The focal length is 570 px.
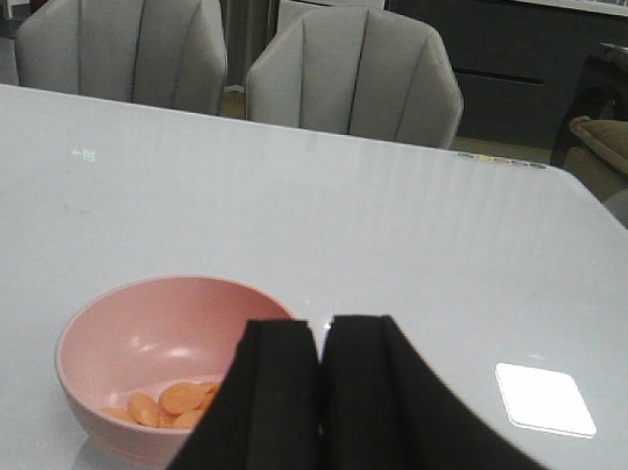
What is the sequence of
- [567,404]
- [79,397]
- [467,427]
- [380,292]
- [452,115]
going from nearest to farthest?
[467,427], [79,397], [567,404], [380,292], [452,115]

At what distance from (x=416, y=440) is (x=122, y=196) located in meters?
0.581

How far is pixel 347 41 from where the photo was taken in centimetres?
131.8

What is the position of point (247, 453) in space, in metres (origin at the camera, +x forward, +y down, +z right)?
(0.080, 0.029, -0.009)

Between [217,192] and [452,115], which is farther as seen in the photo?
[452,115]

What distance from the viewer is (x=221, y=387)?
0.293 feet

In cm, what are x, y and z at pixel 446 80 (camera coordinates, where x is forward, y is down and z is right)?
(123.2, -33.4, 28.7)

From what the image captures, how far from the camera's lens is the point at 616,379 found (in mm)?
447

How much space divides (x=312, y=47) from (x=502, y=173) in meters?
0.644

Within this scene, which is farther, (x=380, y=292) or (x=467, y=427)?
(x=380, y=292)

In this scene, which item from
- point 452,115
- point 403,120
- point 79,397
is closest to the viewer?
point 79,397

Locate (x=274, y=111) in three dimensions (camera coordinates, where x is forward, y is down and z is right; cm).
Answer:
(127.2, -27.8, -8.9)

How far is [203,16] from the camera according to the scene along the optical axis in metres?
1.297

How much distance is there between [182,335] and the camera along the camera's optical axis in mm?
384

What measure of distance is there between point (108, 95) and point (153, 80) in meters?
0.116

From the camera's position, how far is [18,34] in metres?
1.247

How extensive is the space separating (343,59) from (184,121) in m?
0.575

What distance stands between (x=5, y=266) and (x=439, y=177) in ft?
1.782

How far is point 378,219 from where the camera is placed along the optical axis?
64.5cm

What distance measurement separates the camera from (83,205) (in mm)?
581

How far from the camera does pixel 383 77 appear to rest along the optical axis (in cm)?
130.8

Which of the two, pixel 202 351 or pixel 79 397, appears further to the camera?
pixel 202 351

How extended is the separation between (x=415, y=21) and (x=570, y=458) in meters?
1.153
